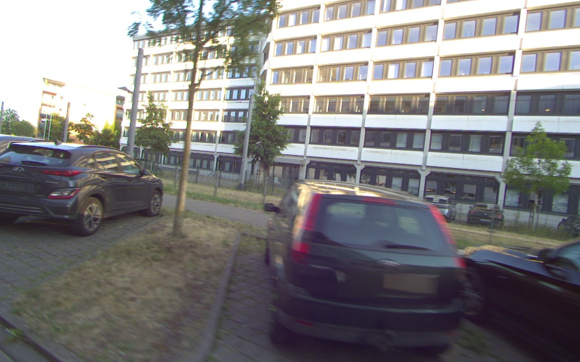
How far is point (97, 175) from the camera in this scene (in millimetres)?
6073

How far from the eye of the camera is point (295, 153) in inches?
1425

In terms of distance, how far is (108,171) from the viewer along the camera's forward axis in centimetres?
656

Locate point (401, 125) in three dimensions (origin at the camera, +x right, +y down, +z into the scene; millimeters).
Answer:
(10280, -4883, 30780)

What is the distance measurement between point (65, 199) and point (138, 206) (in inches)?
90.8

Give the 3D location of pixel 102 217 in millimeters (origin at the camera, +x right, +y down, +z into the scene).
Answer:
(-3529, 668, 6256)

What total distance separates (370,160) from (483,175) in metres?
9.40

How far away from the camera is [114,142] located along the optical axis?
69314 millimetres

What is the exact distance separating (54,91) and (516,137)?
303ft

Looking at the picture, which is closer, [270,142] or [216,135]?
[270,142]

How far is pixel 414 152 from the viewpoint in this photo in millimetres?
30321

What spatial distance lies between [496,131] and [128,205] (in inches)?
1130

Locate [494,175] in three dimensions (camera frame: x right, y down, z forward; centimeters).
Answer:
(1654, -44, 2721)

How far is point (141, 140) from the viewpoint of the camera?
1288 inches

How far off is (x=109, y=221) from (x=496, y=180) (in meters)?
28.8

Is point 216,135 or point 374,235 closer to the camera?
point 374,235

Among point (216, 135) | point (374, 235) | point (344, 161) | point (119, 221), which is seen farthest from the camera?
point (216, 135)

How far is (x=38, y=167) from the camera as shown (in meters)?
5.38

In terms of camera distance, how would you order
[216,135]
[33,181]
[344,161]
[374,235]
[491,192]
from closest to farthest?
[374,235] < [33,181] < [491,192] < [344,161] < [216,135]

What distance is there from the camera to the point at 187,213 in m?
8.95

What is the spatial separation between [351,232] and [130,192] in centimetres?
594

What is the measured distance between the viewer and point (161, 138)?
33.0 m

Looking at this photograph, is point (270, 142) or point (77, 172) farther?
point (270, 142)
